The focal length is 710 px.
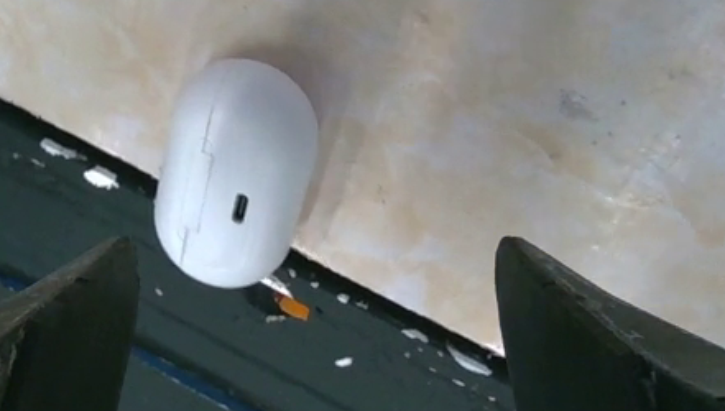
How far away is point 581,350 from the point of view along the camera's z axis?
102 millimetres

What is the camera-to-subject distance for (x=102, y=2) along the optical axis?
190mm

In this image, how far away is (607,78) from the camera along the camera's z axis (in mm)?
168

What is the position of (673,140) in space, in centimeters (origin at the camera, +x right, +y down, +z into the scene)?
(7.4, -1.6, 17.2)

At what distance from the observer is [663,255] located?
0.187 m

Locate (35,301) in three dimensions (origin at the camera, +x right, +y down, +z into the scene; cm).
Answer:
(-4.8, 1.4, 10.2)

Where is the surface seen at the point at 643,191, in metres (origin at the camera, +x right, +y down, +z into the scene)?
(0.070, -0.004, 0.180)

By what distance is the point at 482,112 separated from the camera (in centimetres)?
17.9

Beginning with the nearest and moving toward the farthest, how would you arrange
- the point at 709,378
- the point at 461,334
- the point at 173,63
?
the point at 709,378 → the point at 173,63 → the point at 461,334

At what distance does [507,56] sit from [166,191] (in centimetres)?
9.5

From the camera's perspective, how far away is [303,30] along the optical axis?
18.0 centimetres

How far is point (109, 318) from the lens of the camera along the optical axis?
0.125 m

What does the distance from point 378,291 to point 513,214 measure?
0.158ft

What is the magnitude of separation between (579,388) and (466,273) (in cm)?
10.2

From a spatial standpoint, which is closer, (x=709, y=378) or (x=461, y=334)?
(x=709, y=378)

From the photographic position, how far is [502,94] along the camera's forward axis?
17.6 centimetres

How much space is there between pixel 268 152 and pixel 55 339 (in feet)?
0.292

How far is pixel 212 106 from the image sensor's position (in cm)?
18.0

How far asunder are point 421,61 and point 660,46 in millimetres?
55

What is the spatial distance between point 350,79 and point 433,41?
24mm

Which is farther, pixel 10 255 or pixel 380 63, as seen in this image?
pixel 10 255

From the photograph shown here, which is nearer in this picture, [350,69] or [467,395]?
[350,69]

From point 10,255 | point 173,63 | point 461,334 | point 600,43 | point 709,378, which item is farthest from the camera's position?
point 10,255
